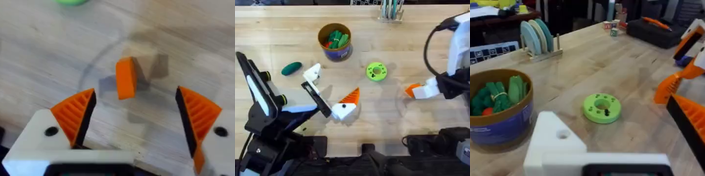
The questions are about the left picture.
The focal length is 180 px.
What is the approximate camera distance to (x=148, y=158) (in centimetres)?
33.4

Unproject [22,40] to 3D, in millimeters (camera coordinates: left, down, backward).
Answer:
(154, -77, -301)

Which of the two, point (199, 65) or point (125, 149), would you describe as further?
point (125, 149)

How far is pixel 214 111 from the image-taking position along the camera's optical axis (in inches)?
5.40

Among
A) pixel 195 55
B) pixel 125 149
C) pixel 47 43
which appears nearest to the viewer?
pixel 195 55

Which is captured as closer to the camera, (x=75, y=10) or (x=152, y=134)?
(x=75, y=10)

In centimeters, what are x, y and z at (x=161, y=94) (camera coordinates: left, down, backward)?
(-7.3, 1.0, -29.7)

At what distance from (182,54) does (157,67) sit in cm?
4.5

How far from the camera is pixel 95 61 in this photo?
295 mm

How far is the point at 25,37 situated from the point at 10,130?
176 mm

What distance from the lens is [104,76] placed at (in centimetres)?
30.0

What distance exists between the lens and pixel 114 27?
10.95 inches

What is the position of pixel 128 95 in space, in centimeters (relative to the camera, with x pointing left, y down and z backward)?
(-1.2, 0.8, -20.9)

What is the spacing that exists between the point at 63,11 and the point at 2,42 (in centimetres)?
11.6

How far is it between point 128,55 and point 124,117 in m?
0.11

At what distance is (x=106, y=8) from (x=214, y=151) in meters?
0.24

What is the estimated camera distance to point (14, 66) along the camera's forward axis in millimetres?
314

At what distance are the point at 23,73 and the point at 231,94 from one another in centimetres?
35.0

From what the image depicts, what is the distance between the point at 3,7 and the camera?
291 mm

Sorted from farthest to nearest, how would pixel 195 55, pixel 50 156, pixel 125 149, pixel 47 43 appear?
pixel 125 149, pixel 47 43, pixel 195 55, pixel 50 156

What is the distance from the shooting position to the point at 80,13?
27.9cm

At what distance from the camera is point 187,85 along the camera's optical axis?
287 millimetres

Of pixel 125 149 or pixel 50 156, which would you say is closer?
pixel 50 156
